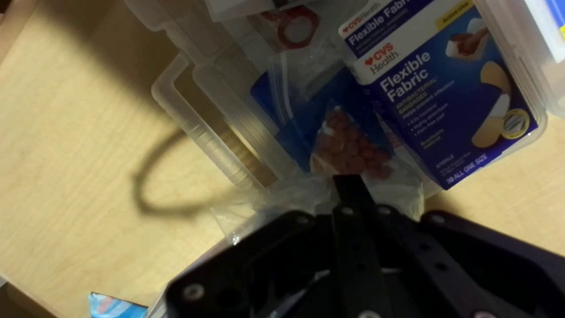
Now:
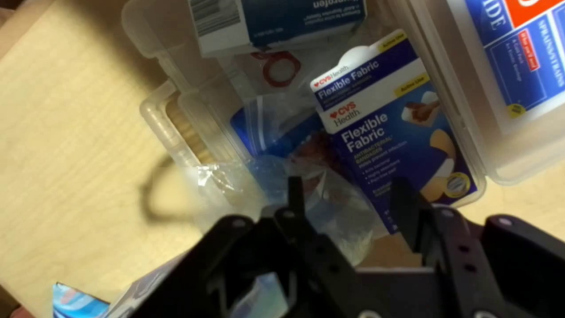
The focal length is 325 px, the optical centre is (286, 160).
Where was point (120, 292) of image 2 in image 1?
[157, 294]
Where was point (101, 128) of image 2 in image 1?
[114, 124]
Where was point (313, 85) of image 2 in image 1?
[342, 31]
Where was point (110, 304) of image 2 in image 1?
[148, 307]
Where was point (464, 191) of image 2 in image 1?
[523, 130]
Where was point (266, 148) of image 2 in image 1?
[293, 116]
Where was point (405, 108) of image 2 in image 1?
[449, 42]
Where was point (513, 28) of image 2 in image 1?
out of view
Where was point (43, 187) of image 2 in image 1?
[63, 195]
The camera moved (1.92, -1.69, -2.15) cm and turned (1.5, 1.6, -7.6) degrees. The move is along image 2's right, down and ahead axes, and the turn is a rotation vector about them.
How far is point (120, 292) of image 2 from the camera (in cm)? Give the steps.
Match in image 1: (157, 294)
Lens distortion: small
With the camera's turn undone = (157, 294) rotated by (-1.5, -1.6, 7.6) degrees = (127, 286)
Parallax in x = 127 - 120 = 7 px, too small to triangulate
Estimated depth ≈ 42.5 cm
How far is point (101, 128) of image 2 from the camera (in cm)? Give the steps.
Match in image 1: (114, 124)
Lens distortion: small
With the camera's turn undone = (114, 124) rotated by (-1.5, -1.6, 7.6) degrees = (109, 109)
Parallax in y = 109 - 128 = -19 px
Pixels from centre = 109 - 160 = -51 px
Depth = (focal length × move down - pixels from centre × move ahead) / parallax = (325 × (-1.69) - (-51) × (-2.15)) / (-19) = (-549.25 - 109.65) / (-19) = -658.9 / (-19) = 34.7 cm
